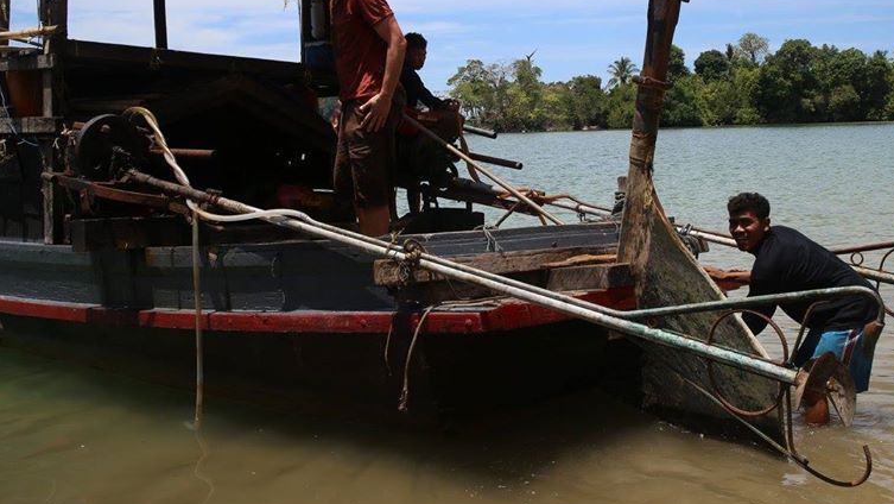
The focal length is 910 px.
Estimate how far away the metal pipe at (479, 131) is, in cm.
759.4
